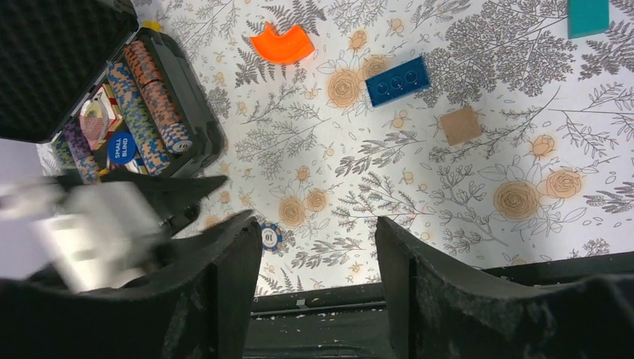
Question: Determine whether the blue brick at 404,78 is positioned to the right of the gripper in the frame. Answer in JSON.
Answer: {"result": true}

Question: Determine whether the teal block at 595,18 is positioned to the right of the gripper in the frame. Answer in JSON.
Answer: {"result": true}

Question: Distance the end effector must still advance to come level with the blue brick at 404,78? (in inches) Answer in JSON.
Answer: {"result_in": 8.7}

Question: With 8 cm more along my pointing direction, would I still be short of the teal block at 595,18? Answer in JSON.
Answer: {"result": true}

